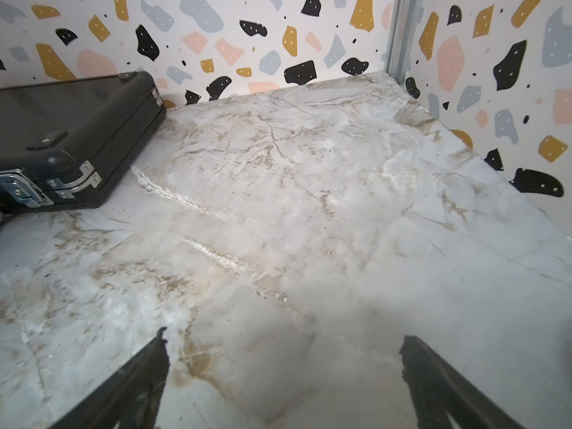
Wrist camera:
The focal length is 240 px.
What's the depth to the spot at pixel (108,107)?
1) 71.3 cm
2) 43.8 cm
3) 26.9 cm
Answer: 3
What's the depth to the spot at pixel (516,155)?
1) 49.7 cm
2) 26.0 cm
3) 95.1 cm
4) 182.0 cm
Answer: 2
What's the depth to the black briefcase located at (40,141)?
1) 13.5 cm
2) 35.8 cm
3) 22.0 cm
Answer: 3
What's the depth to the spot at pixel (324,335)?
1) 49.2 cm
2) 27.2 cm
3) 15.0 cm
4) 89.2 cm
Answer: 3
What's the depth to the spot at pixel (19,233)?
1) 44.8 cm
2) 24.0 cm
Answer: 2
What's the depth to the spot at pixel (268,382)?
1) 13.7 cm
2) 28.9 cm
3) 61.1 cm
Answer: 1
